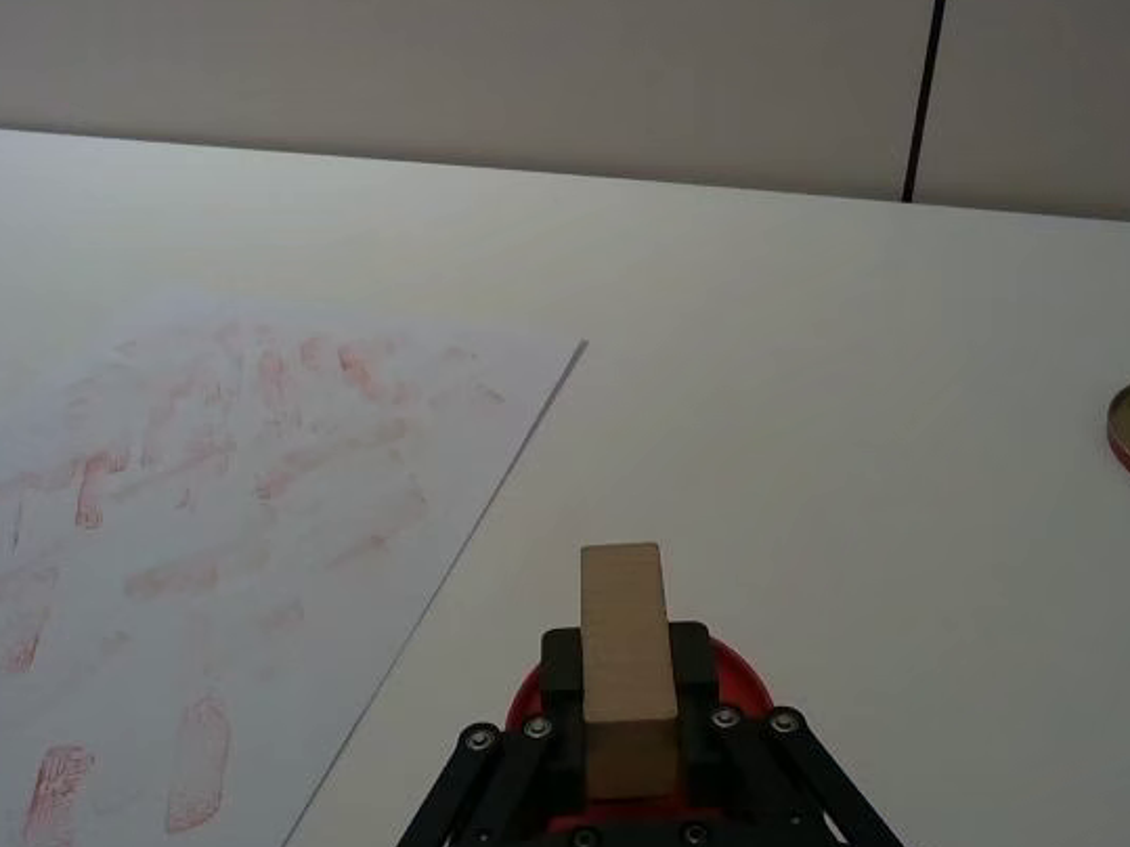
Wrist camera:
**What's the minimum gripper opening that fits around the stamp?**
1.8 centimeters.

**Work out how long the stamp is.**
5.3 centimeters.

